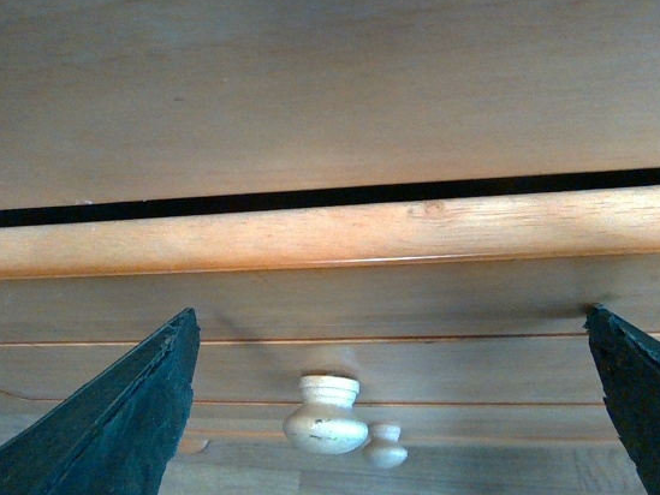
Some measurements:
The up/down move of the end effector in its own frame that lines it up with the knob at (327,413) is 43 mm down.
Relative to the gripper, the knob at (327,413) is on the left.
To be level with the knob at (327,413), the gripper must still advance 9 mm.
